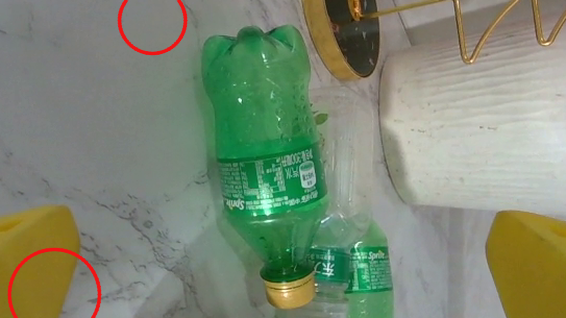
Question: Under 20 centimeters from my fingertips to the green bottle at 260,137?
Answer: Yep

